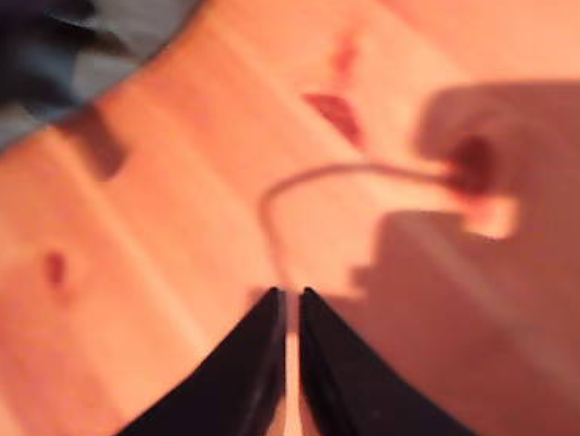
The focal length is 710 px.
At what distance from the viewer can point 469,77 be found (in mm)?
256

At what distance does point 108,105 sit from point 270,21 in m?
0.088

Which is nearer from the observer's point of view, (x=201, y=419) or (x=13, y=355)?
(x=201, y=419)

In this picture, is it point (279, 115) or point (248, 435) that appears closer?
point (248, 435)

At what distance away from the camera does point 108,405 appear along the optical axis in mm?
301

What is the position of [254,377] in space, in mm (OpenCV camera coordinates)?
(-5, 21, 97)

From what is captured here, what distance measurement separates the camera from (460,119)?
255 mm

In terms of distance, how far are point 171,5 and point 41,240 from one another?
12.4 cm

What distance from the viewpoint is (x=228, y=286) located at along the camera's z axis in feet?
0.937

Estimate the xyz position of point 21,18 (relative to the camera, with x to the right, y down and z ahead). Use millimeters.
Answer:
(-105, -78, 271)

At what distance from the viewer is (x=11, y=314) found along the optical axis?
331 millimetres

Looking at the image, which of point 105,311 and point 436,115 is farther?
point 105,311

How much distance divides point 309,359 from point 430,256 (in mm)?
153

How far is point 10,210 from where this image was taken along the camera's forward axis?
0.343 m

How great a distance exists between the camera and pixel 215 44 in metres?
0.305

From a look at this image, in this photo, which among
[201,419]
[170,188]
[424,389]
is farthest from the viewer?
[170,188]

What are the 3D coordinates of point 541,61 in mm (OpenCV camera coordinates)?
(87, -54, 245)

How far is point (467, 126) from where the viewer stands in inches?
9.97

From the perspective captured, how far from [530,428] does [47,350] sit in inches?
7.93

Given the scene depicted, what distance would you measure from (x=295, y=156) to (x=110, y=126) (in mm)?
96

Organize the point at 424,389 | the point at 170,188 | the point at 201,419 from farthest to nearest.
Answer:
the point at 170,188 → the point at 424,389 → the point at 201,419

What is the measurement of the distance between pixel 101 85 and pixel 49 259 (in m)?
0.083

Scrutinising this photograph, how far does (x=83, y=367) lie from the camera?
30.9cm
